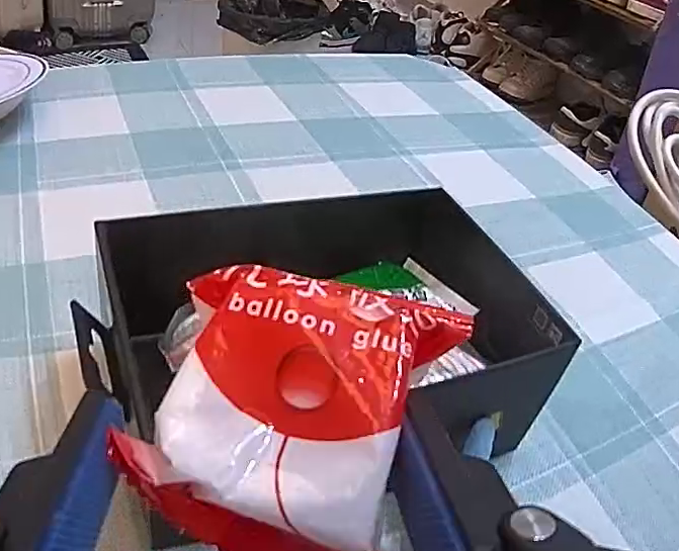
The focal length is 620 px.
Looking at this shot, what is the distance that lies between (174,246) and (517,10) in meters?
1.826

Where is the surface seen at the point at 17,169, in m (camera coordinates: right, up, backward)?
(-0.229, 0.075, -0.398)

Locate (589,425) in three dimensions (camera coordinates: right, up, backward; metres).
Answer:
(0.136, -0.080, -0.309)

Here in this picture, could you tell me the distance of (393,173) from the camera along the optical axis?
48.3 cm

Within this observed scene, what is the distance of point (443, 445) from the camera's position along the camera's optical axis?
0.335 ft

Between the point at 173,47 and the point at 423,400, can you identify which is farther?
the point at 173,47

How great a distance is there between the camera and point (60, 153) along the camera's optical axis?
424 millimetres

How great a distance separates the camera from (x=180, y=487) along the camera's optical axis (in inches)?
3.99

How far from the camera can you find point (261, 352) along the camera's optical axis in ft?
0.376

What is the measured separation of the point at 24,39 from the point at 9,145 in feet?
5.038

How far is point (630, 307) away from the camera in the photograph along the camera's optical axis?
1.307ft

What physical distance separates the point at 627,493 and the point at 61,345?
29.5 cm

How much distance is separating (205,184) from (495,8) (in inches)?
66.26

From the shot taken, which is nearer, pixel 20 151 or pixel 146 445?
pixel 146 445

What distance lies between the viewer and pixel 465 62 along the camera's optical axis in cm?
199.2

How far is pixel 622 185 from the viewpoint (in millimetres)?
1442

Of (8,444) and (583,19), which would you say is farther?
(583,19)

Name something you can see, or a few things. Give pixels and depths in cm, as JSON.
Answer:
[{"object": "black box", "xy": [503, 279], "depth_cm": 28.4}]
